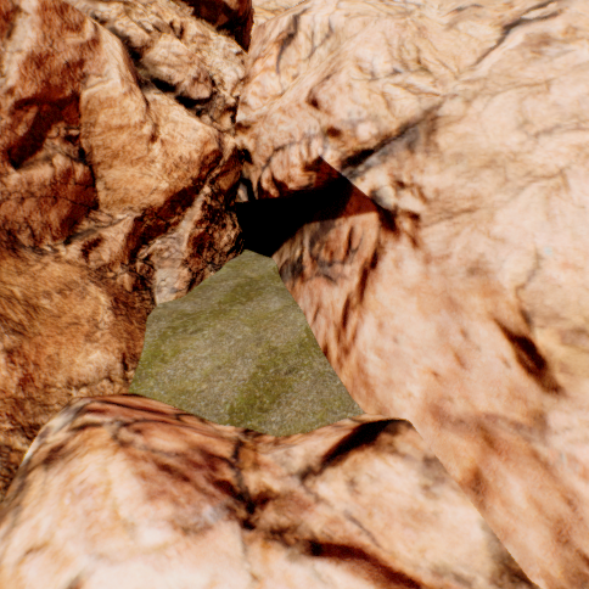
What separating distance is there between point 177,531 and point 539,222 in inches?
291

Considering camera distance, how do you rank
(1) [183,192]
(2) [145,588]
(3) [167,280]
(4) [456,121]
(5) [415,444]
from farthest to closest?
(3) [167,280] → (1) [183,192] → (4) [456,121] → (5) [415,444] → (2) [145,588]

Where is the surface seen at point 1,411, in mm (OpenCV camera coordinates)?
(-4878, 1925, 6567)

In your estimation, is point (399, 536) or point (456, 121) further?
point (456, 121)

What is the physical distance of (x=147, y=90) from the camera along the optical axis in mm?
9667

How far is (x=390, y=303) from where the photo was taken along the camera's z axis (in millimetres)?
8452

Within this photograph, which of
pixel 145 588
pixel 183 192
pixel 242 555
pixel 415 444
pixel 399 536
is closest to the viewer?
pixel 145 588

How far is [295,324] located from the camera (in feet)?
37.7

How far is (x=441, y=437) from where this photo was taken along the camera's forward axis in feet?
23.8

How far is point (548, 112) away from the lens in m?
7.46

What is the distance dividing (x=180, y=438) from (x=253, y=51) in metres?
11.9

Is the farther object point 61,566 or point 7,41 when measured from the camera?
point 7,41

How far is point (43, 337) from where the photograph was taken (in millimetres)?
7642

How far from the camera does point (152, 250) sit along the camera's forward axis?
1187 centimetres

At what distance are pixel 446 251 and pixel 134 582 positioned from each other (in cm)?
698

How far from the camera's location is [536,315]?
6254mm

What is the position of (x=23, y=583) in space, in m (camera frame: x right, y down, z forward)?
(-3.36, 3.55, 5.09)

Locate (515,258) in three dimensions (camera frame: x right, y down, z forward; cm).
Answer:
(370, -63, 660)

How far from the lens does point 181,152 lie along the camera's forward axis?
10.4 meters

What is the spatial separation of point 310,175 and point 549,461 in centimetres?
806

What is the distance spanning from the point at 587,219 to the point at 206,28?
12.5 m

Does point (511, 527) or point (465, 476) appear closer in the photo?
point (511, 527)

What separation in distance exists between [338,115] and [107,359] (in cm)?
809
